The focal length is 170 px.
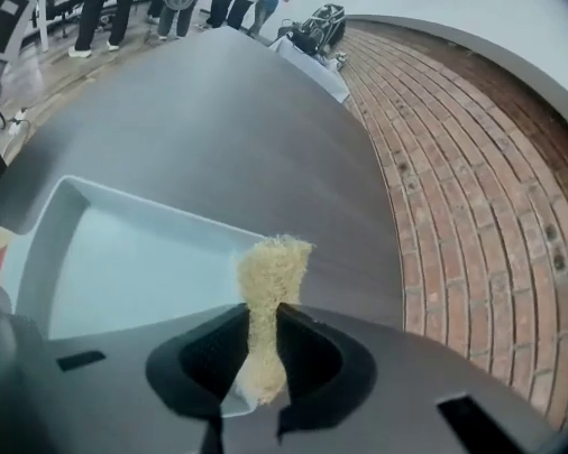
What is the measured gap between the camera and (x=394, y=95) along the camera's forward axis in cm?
67.8

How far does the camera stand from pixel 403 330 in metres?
0.39

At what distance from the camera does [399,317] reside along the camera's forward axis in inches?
15.23

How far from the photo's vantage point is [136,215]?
12.3 cm

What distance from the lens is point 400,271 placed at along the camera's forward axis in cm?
45.6

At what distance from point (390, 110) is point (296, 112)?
66.5cm

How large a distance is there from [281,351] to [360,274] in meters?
0.27

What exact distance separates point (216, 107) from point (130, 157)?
0.526 feet

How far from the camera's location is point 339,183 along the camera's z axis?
1.204ft

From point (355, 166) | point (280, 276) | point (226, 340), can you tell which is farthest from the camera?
point (355, 166)

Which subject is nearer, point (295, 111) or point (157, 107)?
point (157, 107)

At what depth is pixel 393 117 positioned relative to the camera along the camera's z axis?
66.0 cm

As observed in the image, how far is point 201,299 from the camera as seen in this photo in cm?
14.1

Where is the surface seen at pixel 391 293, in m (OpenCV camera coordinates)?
(0.271, 0.165, 0.386)

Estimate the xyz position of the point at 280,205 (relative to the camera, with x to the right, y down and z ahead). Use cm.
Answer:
(-0.5, -3.0, 23.8)

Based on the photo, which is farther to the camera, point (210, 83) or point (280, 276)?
point (210, 83)

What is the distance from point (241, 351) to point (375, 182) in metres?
0.60

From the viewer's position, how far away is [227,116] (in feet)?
0.75

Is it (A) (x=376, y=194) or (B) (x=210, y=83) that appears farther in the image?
(A) (x=376, y=194)

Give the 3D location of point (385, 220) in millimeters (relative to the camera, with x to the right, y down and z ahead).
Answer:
(308, -19, 485)

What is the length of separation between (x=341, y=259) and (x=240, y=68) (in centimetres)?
47.3

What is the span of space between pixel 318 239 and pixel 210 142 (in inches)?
8.31

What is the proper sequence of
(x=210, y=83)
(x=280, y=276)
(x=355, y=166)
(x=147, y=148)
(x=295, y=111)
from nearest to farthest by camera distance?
(x=280, y=276) < (x=147, y=148) < (x=210, y=83) < (x=295, y=111) < (x=355, y=166)
